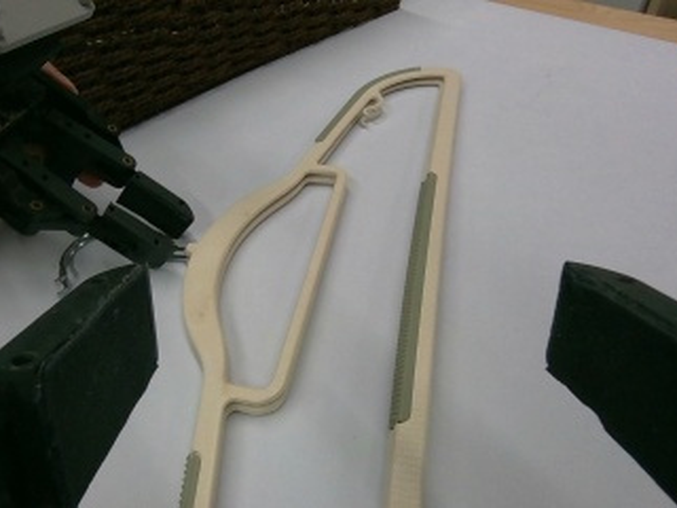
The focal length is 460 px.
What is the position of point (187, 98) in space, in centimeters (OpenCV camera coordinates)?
(-12.5, -12.8, 37.1)

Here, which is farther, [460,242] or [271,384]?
[460,242]

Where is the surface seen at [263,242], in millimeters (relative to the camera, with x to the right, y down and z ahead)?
(-42, -7, 255)

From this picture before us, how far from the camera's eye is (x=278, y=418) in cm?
18.5

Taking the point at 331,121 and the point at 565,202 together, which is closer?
the point at 565,202

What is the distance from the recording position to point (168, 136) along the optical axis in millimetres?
339

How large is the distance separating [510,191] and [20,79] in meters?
0.252

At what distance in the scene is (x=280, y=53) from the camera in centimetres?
40.4

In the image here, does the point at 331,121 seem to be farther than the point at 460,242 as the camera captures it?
Yes

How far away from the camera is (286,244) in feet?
0.827

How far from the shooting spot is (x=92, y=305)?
2.90 inches

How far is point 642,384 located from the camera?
0.079 metres

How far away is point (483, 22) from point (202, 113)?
0.268 m

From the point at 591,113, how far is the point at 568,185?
82mm

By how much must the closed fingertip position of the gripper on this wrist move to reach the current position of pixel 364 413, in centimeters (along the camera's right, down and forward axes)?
(0.9, 5.7, 7.2)

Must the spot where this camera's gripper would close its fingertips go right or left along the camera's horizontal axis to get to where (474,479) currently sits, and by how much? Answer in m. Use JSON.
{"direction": "right", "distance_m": 0.046}

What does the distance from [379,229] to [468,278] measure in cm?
5.5

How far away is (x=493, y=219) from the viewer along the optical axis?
0.833 feet

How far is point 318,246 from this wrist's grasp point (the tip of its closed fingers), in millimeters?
129

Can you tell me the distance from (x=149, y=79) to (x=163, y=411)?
0.257 m

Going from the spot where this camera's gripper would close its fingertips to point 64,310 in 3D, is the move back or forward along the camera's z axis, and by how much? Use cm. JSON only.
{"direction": "back", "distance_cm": 4.0}

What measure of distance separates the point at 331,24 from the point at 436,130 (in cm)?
18.6

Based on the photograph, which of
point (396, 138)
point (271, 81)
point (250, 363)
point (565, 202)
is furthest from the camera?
point (271, 81)

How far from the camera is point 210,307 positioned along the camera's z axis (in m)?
0.221

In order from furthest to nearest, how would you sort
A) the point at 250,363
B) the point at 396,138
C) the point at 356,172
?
1. the point at 396,138
2. the point at 356,172
3. the point at 250,363

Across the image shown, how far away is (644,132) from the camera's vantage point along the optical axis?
0.296 m

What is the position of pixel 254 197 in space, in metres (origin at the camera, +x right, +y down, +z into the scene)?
(-0.050, -0.033, 0.271)
